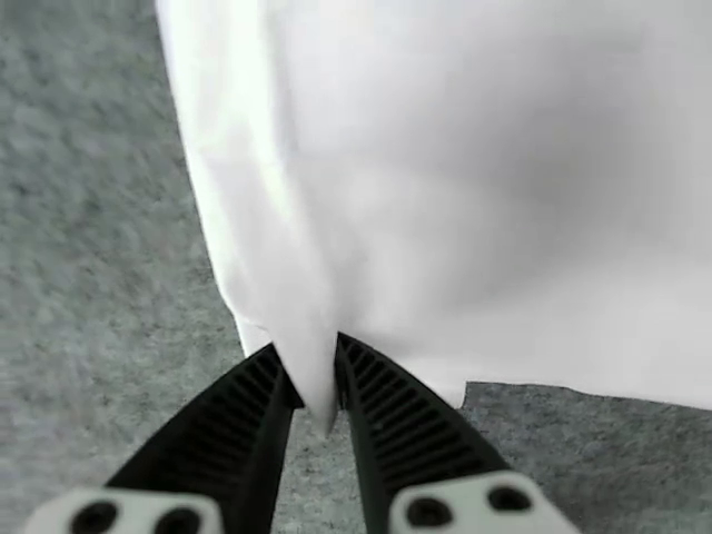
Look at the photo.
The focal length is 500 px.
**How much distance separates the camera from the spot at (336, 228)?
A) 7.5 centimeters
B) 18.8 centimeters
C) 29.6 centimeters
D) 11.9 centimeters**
D

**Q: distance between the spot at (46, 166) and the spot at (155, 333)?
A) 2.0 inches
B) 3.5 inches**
A

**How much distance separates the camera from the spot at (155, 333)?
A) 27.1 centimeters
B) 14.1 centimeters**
B

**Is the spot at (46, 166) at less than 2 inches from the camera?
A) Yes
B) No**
B

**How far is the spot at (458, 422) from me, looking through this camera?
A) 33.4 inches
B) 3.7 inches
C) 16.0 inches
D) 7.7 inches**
B

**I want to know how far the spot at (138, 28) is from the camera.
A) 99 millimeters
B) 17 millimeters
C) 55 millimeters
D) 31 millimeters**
A

